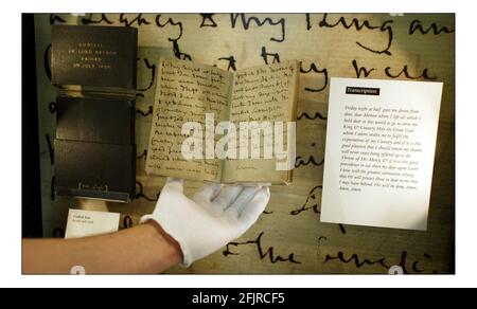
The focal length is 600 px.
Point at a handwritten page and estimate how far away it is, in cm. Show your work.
Position in the image: (380, 152)
Edges: (370, 224), (389, 80)
Size in pixels = √((389 − 370)² + (224 − 80)²) = 145 px
True size ≈ 20.2 cm
Depth = focal length × true size ÷ size in pixels = 600 × 20.2 ÷ 145 = 83.6 cm
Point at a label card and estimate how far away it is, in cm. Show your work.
Position in the image: (90, 223)
Edges: (67, 225), (118, 220)
Size in pixels = √((118 − 67)² + (225 − 220)²) = 51 px
True size ≈ 7.4 cm
Depth = focal length × true size ÷ size in pixels = 600 × 7.4 ÷ 51 = 87.1 cm
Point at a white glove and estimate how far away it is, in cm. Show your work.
Position in the image: (207, 215)
Edges: (141, 221), (266, 204)
Size in pixels = √((266 − 141)² + (221 − 204)²) = 126 px
True size ≈ 18.1 cm
Depth = focal length × true size ÷ size in pixels = 600 × 18.1 ÷ 126 = 86.2 cm
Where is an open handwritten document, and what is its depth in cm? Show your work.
Position in the image: (224, 123)
Edges: (151, 126), (295, 119)
Size in pixels = √((295 − 151)² + (126 − 119)²) = 144 px
True size ≈ 20.3 cm
Depth = focal length × true size ÷ size in pixels = 600 × 20.3 ÷ 144 = 84.6 cm
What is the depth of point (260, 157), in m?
0.838
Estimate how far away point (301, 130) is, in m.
0.855
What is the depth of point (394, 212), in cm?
84.2
